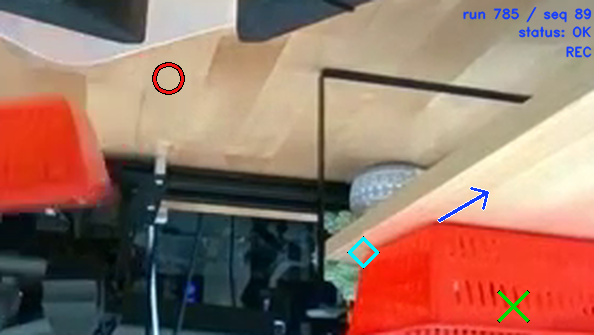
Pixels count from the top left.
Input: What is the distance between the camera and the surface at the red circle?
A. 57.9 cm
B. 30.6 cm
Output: A.
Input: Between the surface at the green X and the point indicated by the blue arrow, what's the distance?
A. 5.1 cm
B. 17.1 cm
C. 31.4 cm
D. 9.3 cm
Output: D.
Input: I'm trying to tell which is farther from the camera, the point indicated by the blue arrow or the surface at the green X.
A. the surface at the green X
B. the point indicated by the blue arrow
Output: A.
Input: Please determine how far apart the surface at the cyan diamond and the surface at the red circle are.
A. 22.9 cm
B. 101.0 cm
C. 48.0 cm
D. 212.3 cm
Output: A.
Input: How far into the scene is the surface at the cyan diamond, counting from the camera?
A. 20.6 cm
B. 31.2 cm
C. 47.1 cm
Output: C.
